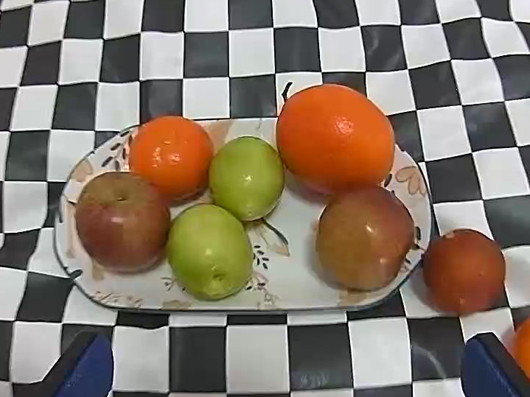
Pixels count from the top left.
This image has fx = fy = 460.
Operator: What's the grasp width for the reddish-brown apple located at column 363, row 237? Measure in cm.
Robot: About 5.8 cm
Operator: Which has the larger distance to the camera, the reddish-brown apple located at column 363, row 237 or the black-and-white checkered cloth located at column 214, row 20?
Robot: The black-and-white checkered cloth
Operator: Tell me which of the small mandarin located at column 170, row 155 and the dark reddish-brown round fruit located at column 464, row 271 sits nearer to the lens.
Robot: The dark reddish-brown round fruit
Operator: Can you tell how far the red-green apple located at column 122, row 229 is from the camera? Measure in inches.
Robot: About 10.7 in
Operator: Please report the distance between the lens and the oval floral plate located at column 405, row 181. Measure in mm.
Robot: About 330 mm
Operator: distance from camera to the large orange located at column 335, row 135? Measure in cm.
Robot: About 28.8 cm
